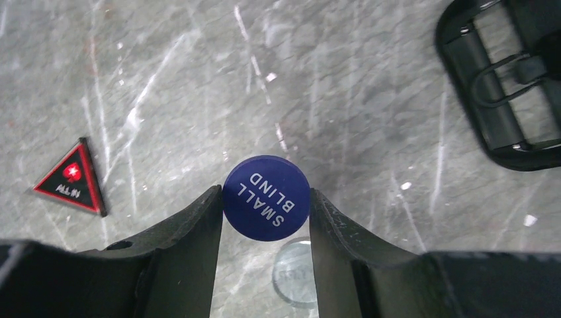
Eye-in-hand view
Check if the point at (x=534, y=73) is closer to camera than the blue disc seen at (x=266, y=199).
No.

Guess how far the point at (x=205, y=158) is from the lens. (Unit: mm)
Approx. 241 mm.

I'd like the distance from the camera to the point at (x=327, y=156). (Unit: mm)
Approx. 236 mm.

